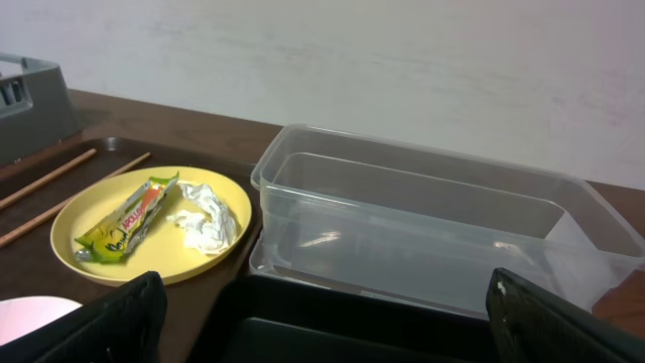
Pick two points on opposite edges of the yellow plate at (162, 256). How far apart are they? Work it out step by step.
Real span ~ 18.3 cm
Edges: (51, 229), (249, 222)
Span in pixels = sqrt((249 - 51)**2 + (229 - 222)**2) = 198 px
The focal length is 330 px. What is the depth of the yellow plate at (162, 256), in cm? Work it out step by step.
Distance from the camera = focal length * real span / span in pixels = 330 * 18.3 / 198 = 30.5 cm
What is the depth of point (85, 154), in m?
0.440
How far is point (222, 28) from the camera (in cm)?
55.8
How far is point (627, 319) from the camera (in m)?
0.312
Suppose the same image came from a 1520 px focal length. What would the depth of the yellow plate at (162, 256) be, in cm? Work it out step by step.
Distance from the camera = focal length * real span / span in pixels = 1520 * 18.3 / 198 = 140.5 cm
